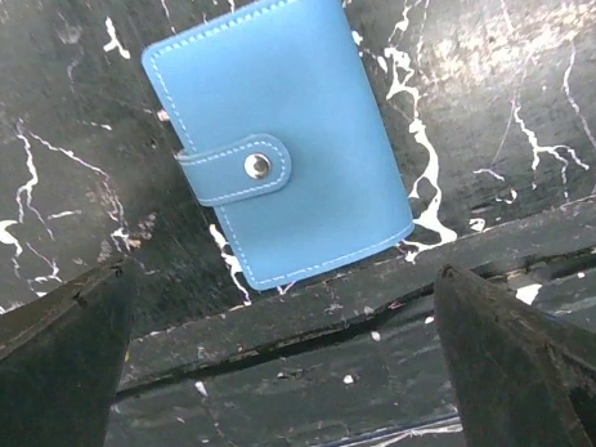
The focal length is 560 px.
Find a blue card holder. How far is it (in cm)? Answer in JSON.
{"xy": [258, 75], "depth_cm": 19.7}
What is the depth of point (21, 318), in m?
0.10
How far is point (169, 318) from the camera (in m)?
0.27
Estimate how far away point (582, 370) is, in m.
0.08
